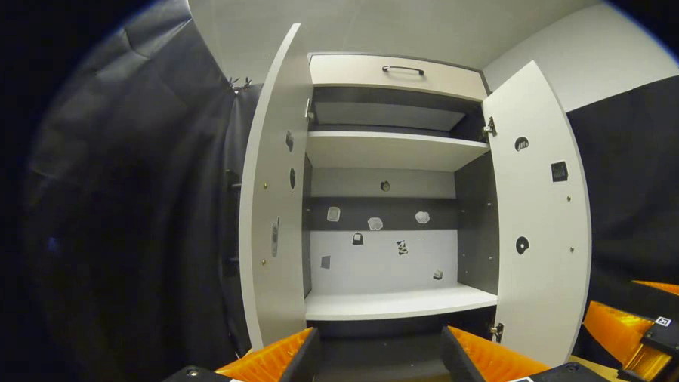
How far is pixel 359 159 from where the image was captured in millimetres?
704

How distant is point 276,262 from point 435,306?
385mm

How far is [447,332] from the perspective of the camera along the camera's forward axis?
0.12m

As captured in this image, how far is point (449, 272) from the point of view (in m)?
0.70

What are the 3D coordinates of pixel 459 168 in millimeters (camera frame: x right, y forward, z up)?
(387, 720, 94)

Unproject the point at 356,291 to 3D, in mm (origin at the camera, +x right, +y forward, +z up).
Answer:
(45, 701, -357)

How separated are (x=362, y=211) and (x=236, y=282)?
584 millimetres

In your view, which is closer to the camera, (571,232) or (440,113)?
(571,232)

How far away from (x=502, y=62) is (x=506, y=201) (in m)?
2.31

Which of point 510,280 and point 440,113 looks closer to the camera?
point 510,280

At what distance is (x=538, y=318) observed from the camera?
0.984 ft

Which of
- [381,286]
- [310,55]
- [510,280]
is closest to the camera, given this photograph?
[510,280]

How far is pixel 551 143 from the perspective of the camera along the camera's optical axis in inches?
13.48

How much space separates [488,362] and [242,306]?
965 mm

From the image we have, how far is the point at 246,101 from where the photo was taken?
1006 millimetres

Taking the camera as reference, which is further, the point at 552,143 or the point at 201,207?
the point at 201,207

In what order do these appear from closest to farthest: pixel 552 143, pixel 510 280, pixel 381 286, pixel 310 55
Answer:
pixel 552 143 < pixel 510 280 < pixel 310 55 < pixel 381 286

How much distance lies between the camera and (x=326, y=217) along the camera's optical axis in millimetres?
757

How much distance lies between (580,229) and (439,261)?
1.668 ft

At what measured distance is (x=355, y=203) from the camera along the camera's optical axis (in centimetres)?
76.7

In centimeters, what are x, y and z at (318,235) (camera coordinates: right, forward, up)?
(-6.9, 74.5, -15.8)

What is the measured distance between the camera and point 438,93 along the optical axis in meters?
0.54

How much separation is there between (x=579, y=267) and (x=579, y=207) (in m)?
0.12
